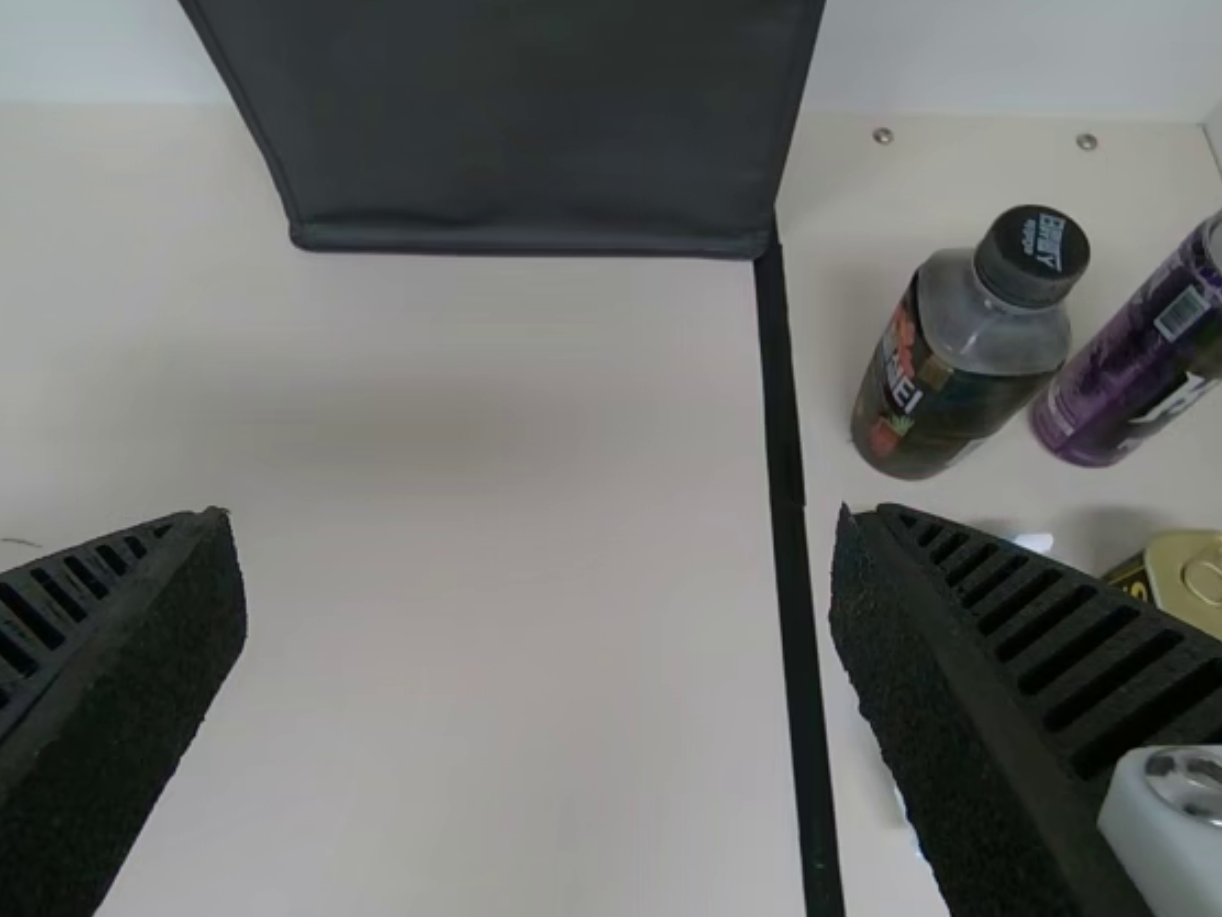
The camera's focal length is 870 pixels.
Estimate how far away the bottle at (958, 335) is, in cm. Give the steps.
Real span ≈ 7.3 cm
Edges: (900, 305), (1046, 381)
Span in the image = √((1046 − 900)² + (381 − 305)²) = 165 px
Distance = focal length × real span ÷ span in the image = 870 × 7.3 ÷ 165 = 38.5 cm
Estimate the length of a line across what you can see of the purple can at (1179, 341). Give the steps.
Real span ≈ 5.6 cm
Edges: (1140, 291), (1213, 385)
Span in the image = √((1213 − 1140)² + (385 − 291)²) = 119 px
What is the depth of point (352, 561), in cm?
45.8
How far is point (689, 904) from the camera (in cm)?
39.3
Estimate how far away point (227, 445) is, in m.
0.485
